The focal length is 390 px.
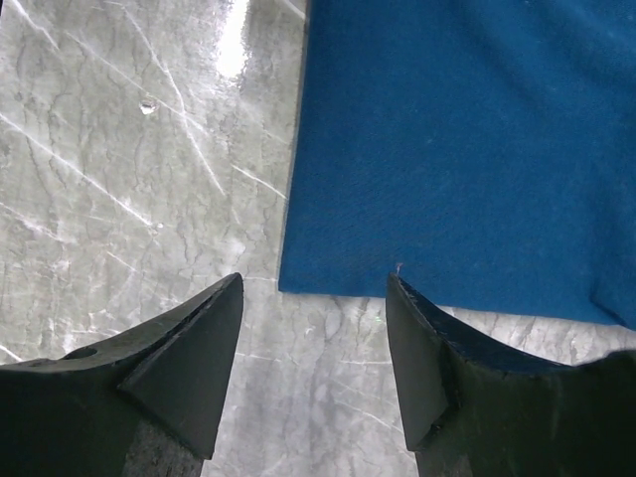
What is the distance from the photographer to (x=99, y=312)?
7.85 inches

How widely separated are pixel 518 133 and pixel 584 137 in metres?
0.035

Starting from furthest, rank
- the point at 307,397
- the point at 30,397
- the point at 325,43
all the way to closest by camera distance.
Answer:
the point at 307,397, the point at 325,43, the point at 30,397

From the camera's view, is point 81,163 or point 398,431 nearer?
point 81,163

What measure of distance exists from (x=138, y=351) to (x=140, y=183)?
0.446 feet

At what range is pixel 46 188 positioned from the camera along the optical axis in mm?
190

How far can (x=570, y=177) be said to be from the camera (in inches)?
7.86

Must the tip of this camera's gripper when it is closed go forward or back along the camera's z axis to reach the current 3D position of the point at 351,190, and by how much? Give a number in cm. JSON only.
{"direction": "forward", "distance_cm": 4.5}

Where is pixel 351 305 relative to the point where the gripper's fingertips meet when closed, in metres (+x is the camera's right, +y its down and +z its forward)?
(0.019, 0.018, 0.056)

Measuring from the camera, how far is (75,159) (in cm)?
18.8

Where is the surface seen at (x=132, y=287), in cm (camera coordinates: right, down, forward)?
(-9.9, 2.6, 19.8)

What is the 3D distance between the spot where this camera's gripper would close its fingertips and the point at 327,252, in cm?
5.1

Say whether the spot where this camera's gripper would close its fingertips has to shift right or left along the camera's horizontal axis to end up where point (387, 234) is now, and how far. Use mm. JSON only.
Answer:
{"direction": "right", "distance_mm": 36}

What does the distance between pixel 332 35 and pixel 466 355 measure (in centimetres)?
16.3

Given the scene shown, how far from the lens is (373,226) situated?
198mm

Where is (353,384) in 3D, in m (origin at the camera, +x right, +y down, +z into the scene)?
(0.015, 0.080, 0.211)

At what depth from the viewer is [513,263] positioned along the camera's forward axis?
20.5 centimetres

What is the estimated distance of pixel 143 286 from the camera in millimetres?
199

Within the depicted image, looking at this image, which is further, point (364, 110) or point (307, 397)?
point (307, 397)

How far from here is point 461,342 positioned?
0.084 metres

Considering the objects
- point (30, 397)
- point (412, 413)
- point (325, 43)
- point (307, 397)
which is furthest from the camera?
point (307, 397)

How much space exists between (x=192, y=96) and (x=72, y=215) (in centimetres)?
8.4

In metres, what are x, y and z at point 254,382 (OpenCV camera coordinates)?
(-0.038, 0.078, 0.209)

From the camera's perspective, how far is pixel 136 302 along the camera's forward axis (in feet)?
0.655

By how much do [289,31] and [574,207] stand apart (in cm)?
16.9

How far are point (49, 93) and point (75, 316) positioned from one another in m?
0.110
